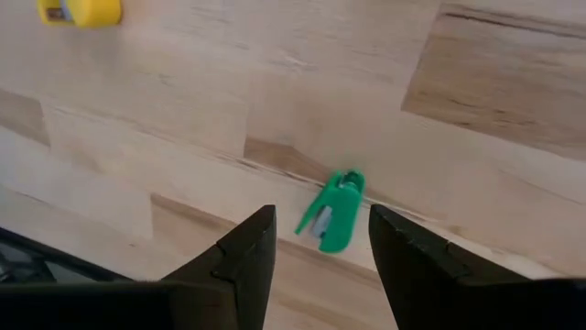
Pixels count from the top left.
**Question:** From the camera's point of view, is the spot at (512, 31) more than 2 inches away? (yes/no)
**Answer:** Yes.

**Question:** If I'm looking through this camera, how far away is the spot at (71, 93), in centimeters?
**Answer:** The spot at (71, 93) sits about 16.0 centimeters away.

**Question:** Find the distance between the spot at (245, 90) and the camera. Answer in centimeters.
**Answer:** 13.2 centimeters or so.

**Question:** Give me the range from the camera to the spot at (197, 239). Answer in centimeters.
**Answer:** Approximately 18.8 centimeters.

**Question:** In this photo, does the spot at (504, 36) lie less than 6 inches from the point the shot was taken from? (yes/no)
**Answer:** Yes.

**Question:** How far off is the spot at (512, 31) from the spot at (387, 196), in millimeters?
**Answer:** Looks like 78 millimeters.

